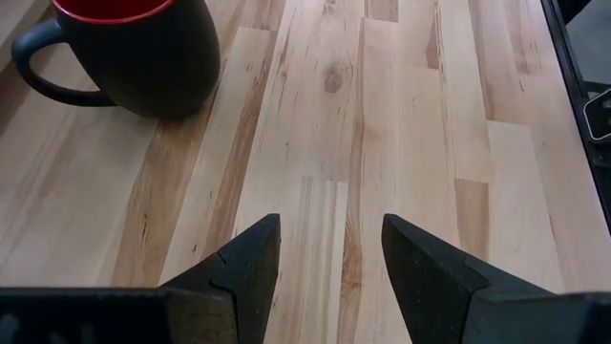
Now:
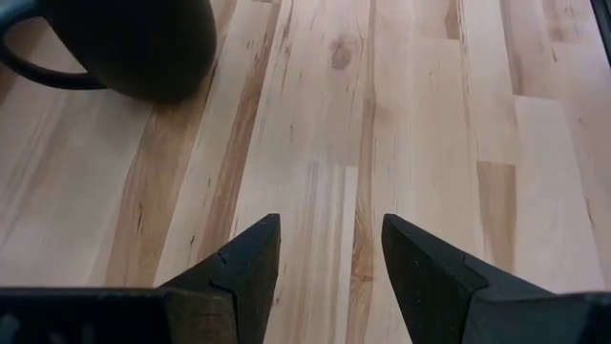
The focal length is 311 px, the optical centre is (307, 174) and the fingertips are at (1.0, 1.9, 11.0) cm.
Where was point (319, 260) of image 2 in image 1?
[312, 267]
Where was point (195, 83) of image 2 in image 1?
[198, 103]
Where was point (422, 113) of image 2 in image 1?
[406, 134]
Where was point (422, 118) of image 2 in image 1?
[406, 139]
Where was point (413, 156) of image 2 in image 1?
[398, 173]
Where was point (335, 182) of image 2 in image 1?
[327, 196]
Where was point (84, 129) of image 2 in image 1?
[92, 143]
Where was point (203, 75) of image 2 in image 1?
[206, 97]
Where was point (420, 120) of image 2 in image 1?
[404, 141]
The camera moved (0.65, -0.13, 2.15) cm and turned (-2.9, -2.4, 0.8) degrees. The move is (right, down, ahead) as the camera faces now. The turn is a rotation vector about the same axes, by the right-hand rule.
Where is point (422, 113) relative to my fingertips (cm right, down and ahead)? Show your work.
In image 1: (406, 134)
Lens distortion: small
Corrected for the turn = (406, 134) rotated by (2.9, 2.4, -0.8) degrees = (421, 116)
Disparity in y = 116 − 113 = 3 px, too small to triangulate
Depth by eye ≈ 26.4 cm
Right of the camera = (x − centre x) × depth ÷ focal length = (422 − 307) × 26.4 ÷ 311 = 9.8 cm
Down from the camera = (y − centre y) × depth ÷ focal length = (113 − 174) × 26.4 ÷ 311 = -5.2 cm
Offset = (right, down, depth) − fingertips = (9.8, -5.2, 26.4) − (1.0, 1.9, 11.0) = (8.8, -7.1, 15.4) cm
Would the fingertips close on that exact spot? no
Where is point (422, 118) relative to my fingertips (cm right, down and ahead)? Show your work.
In image 1: (406, 139)
Lens distortion: small
Corrected for the turn = (406, 139) rotated by (2.9, 2.4, -0.8) degrees = (421, 121)
Disparity in y = 121 − 118 = 3 px, too small to triangulate
Depth by eye ≈ 26.2 cm
Right of the camera = (x − centre x) × depth ÷ focal length = (422 − 307) × 26.2 ÷ 311 = 9.7 cm
Down from the camera = (y − centre y) × depth ÷ focal length = (118 − 174) × 26.2 ÷ 311 = -4.7 cm
Offset = (right, down, depth) − fingertips = (9.7, -4.7, 26.2) − (1.0, 1.9, 11.0) = (8.7, -6.6, 15.2) cm
Would the fingertips close on that exact spot? no
